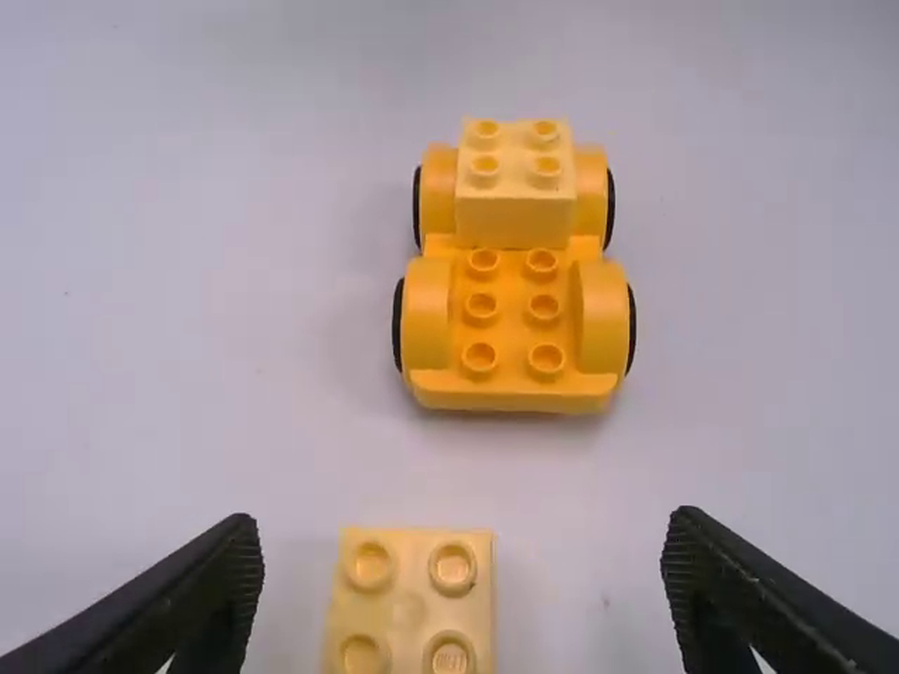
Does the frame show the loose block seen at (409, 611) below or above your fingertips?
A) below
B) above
A
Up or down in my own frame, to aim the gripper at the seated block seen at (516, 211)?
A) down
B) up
B
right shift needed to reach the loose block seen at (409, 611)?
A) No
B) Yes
A
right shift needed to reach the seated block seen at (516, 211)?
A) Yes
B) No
A
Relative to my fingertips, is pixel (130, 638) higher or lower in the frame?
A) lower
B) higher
A
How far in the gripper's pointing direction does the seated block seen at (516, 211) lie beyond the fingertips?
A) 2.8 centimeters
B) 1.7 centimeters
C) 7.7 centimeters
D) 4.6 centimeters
C
